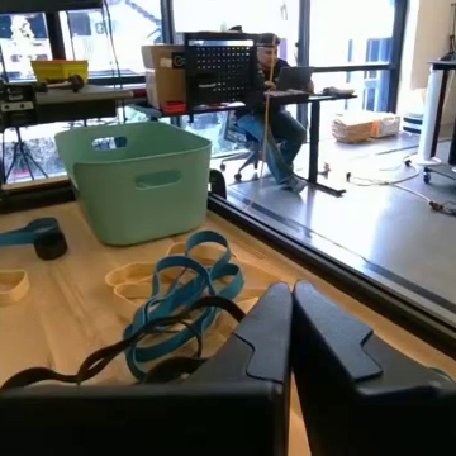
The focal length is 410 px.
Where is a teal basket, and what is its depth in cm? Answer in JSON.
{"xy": [136, 164], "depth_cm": 48.3}
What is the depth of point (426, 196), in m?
3.267
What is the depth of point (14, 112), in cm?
54.7
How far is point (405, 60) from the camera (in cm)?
499.9
